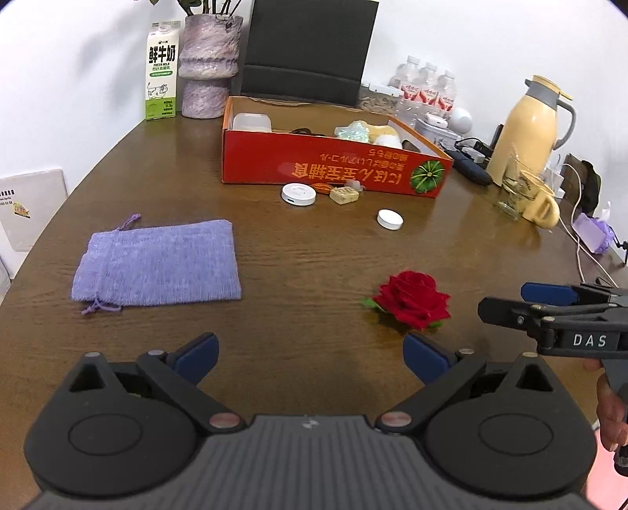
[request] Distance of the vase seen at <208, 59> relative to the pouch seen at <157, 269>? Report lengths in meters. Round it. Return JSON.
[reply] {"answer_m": 0.48}
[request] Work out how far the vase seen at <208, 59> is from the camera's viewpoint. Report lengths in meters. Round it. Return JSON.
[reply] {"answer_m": 0.46}
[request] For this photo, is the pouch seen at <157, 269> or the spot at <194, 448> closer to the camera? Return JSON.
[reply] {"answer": "spot at <194, 448>"}
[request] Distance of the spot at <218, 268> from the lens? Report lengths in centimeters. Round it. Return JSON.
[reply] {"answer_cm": 23}
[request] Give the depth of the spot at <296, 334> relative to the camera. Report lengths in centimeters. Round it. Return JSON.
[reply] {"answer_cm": 21}
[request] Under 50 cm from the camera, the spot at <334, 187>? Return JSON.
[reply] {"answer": true}
